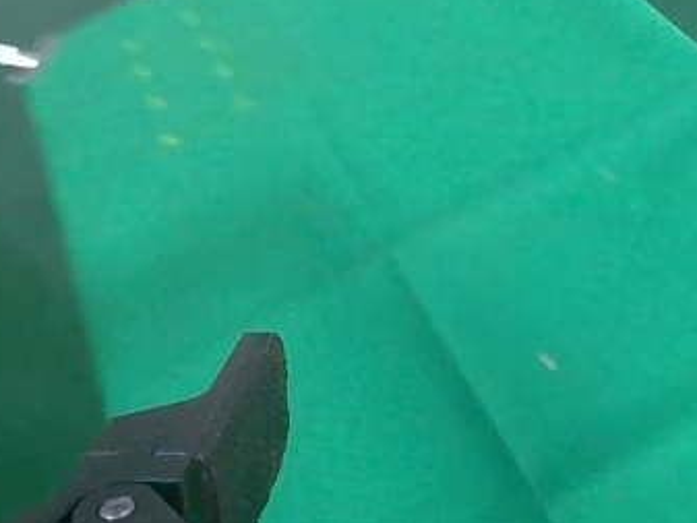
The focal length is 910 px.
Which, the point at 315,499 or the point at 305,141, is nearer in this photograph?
the point at 315,499

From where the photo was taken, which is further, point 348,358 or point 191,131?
point 191,131

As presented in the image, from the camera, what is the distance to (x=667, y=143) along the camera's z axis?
69.5cm

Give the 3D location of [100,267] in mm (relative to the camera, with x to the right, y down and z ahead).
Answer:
(-220, 7, 882)

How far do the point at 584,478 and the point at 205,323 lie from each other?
35.8cm

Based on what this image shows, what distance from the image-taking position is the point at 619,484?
1.828 feet

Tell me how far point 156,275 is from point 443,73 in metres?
0.32

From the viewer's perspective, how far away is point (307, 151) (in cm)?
86.4

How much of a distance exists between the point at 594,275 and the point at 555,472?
0.512ft

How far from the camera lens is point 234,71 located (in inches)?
38.59

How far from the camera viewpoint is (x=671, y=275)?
0.63m

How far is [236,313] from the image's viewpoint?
2.568 feet

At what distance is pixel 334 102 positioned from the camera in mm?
888

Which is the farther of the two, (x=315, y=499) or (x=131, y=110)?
(x=131, y=110)

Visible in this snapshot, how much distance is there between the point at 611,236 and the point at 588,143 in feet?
0.33

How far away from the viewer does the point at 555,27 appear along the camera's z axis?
2.695 ft

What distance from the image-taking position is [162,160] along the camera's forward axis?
942 millimetres

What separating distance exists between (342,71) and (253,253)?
0.22 metres

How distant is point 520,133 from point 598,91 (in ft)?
0.25

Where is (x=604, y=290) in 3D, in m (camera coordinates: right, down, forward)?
(0.189, 0.021, 0.644)

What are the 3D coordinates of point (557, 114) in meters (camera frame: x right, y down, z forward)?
(0.179, -0.126, 0.761)
